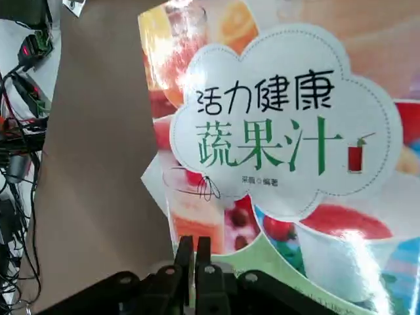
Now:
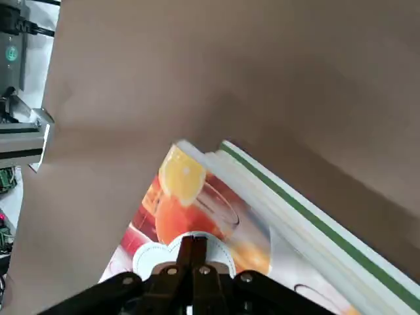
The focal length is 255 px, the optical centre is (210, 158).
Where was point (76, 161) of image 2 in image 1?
out of view
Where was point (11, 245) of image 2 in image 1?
[46, 120]
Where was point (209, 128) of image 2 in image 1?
out of view
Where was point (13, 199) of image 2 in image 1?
[48, 68]
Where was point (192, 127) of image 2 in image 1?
out of view
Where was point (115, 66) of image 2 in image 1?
out of view
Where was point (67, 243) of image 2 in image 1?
[109, 103]
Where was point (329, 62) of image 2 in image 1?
out of view
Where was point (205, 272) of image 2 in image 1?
on the gripper
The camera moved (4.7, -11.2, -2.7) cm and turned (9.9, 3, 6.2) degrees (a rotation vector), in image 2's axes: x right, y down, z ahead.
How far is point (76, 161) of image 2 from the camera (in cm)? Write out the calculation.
Match in image 1: out of view, so can't triangulate
Depth ≈ 29.8 cm
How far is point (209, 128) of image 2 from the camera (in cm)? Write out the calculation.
Match in image 1: out of view, so can't triangulate
Depth ≈ 20.5 cm
